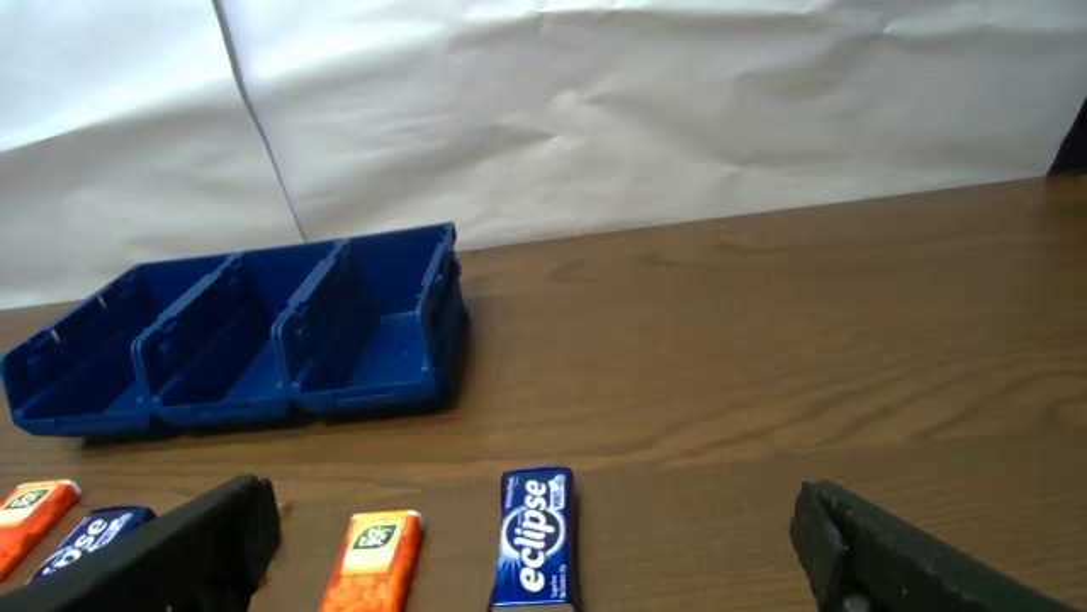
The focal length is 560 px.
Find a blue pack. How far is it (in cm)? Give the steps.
Position in the image: (537, 543)
Opposite edges: (500, 539), (574, 539)
Size in pixels = 574 − 500 = 74 px
Physical size ≈ 3.5 cm
Distance from the camera = focal length × physical size / size in pixels = 560 × 3.5 / 74 = 26.5 cm
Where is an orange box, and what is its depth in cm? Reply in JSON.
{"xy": [379, 553], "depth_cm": 27.3}
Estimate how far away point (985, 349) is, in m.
0.368
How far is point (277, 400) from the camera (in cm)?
36.9
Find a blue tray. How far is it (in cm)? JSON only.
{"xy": [250, 337], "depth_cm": 47.8}
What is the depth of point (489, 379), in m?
0.415
